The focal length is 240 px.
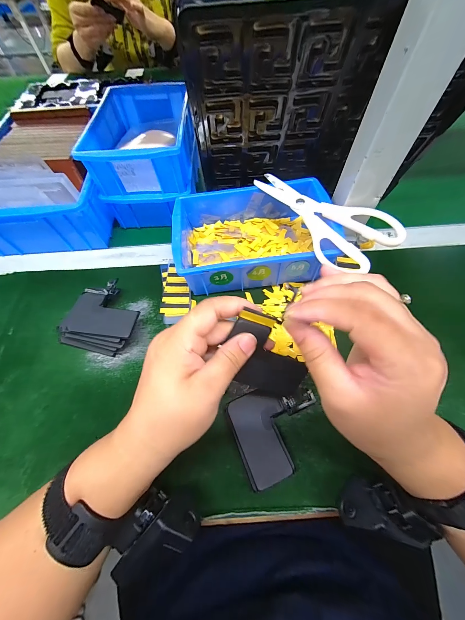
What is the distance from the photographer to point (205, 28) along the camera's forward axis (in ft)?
0.626

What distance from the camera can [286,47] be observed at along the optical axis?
20.2 centimetres

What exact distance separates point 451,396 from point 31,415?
0.448 m

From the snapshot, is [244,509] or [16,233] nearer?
[244,509]

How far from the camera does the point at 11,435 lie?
0.803 ft

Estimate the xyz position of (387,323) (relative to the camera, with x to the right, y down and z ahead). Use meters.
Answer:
(0.075, 0.007, 0.114)

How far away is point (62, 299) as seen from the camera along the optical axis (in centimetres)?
32.9

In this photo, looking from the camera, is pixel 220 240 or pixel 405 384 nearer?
pixel 405 384

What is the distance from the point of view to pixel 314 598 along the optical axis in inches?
7.36

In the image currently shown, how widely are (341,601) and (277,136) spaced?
1.466 feet

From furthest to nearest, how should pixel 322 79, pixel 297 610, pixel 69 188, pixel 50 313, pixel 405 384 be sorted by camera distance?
pixel 69 188
pixel 50 313
pixel 322 79
pixel 297 610
pixel 405 384

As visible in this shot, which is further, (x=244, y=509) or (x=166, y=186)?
(x=166, y=186)

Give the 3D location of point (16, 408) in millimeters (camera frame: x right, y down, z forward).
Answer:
(-236, 108, 259)

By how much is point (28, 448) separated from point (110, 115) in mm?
460

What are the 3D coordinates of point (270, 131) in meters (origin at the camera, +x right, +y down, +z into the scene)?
(0.044, -0.210, 0.278)

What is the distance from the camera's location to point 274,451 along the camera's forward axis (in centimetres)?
21.3

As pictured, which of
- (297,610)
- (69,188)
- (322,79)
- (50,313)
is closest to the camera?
(297,610)

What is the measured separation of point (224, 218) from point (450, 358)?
0.340 meters

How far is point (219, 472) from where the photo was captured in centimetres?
22.4

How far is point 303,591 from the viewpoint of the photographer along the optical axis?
7.68 inches

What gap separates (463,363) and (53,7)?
1.276 m

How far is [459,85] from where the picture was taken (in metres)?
0.238

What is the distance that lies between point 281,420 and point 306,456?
1.52 inches
